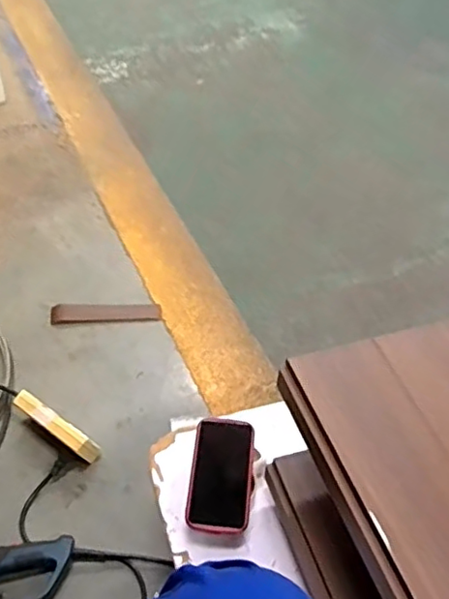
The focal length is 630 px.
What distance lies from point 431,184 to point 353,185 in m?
0.204

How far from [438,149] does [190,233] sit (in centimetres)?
78.2

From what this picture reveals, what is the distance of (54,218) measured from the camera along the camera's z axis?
5.056 feet

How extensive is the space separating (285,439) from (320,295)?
1.838ft

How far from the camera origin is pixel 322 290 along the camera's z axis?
4.621ft

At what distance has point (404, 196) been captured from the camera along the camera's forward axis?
5.476 feet

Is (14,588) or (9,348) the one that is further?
(9,348)

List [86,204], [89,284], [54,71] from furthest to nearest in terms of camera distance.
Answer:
[54,71]
[86,204]
[89,284]

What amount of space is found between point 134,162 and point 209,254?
16.12 inches

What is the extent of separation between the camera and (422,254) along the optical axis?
59.26 inches

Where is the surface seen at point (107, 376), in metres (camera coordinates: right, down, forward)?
(-0.230, 0.152, 1.212)

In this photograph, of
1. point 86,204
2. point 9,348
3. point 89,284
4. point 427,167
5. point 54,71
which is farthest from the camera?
point 54,71

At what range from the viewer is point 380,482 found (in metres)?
0.606

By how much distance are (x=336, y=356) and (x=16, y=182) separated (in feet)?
3.994

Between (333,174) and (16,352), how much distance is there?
95.0 centimetres

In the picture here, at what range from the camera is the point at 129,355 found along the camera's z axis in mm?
1249

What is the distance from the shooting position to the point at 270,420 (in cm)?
92.4

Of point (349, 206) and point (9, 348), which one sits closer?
point (9, 348)

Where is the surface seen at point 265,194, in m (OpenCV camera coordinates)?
(0.101, -0.258, 1.638)

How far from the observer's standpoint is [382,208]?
5.352ft

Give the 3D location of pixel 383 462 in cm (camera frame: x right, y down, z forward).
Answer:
(15.9, 16.3, 62.0)

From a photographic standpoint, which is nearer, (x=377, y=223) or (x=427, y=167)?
(x=377, y=223)

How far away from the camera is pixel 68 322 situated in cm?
131.3
